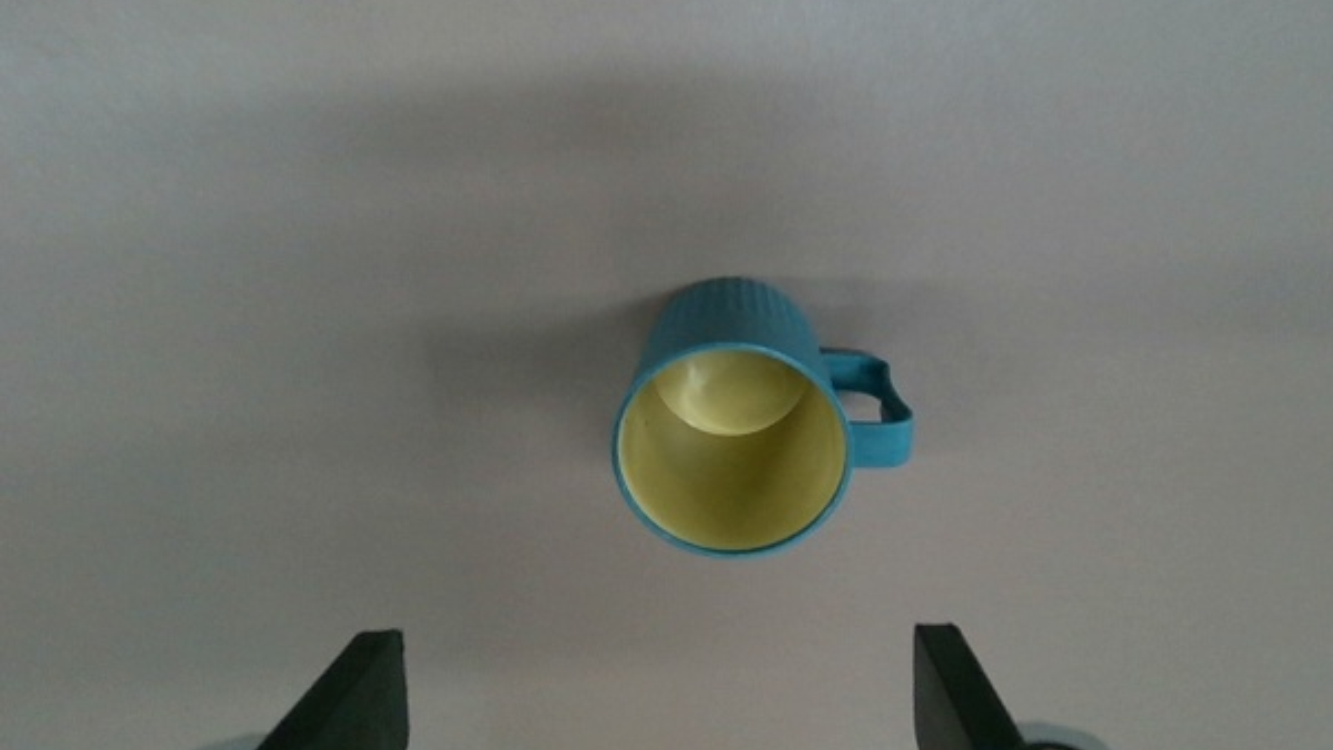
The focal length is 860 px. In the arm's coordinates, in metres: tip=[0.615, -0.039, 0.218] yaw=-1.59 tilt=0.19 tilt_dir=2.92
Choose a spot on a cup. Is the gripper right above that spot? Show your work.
Cup: pixel (735, 423)
Where the gripper would land: (706, 312)
Offset right in the picture ≈ 0.012 m
Offset up in the picture ≈ -0.053 m
Picture right, in the arm's axes = (cos(yaw), sin(yaw)) = (cos(-1.59), sin(-1.59)) = (-0.019, -1.000)
Picture up, in the arm's axes = (-sin(yaw), cos(yaw)) = (1.000, -0.019)
Move = offset right × picture right + offset up × picture up = 0.012 × (-0.019, -1.000) + (-0.053) × (1.000, -0.019) = (-0.053, -0.011) m
Goal = tip + move = (0.615, -0.039) + (-0.053, -0.011) = (0.562, -0.050) m
Distance to move = √((-0.053)² + (-0.011)²) = 0.054 m
Lined up (within 0.02 m)? 0.054 ≥ 0.02, so no
